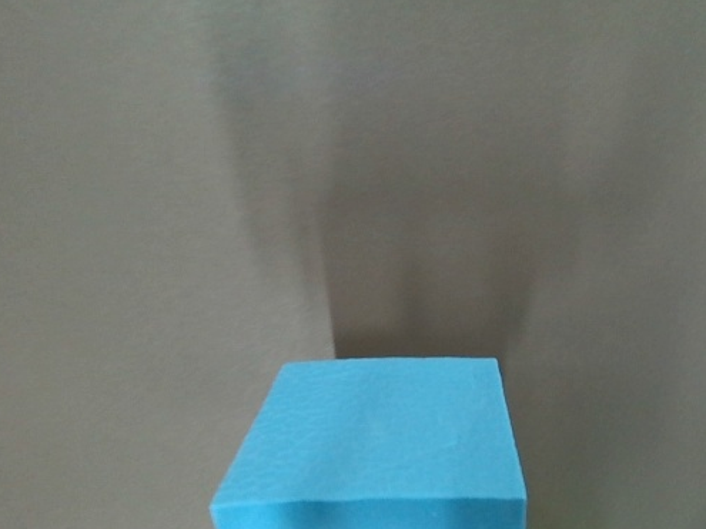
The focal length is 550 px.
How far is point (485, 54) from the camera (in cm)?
16.1
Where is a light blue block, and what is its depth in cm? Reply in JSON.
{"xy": [367, 506], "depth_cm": 9.9}
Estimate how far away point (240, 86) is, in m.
0.161
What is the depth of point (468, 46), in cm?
16.0
